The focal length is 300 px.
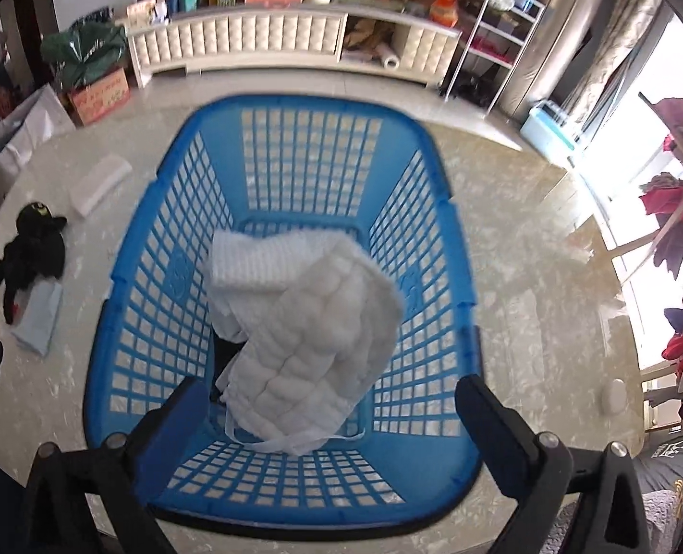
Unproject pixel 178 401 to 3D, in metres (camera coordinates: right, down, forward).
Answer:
(-0.053, 0.040, 0.079)

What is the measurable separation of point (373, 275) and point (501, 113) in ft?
5.837

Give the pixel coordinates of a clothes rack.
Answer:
[681,215]

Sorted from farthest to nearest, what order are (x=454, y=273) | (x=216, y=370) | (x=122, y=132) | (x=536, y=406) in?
(x=122, y=132), (x=536, y=406), (x=216, y=370), (x=454, y=273)

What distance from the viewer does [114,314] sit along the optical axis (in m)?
0.101

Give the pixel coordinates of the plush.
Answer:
(30, 253)

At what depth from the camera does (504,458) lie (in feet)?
0.209

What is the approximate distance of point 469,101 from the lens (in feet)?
4.450

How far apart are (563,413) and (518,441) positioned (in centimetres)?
30.3

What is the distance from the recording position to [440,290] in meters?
0.165

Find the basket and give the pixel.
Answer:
(139, 273)

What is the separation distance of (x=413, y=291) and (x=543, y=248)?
11.41 inches

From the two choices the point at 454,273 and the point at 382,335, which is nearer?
the point at 454,273

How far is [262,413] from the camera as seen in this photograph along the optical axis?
18.5cm

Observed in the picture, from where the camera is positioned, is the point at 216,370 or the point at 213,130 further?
the point at 216,370

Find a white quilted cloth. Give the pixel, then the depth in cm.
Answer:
(316, 321), 18.7 cm

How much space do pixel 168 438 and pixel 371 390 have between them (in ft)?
0.598

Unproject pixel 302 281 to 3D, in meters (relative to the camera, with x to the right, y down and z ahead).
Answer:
(-0.026, 0.003, 0.195)

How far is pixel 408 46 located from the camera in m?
1.108

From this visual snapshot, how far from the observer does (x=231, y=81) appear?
1.117 m

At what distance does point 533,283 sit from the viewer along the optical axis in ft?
1.034
